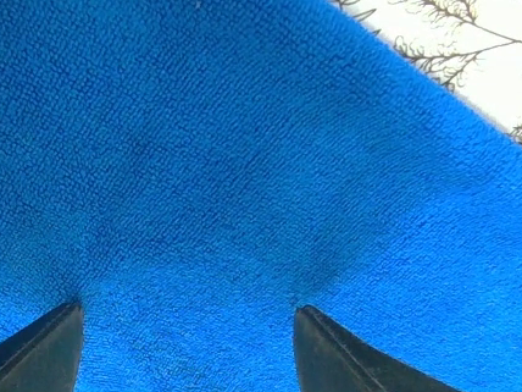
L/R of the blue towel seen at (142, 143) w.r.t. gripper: Left.
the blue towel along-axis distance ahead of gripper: 21 millimetres.
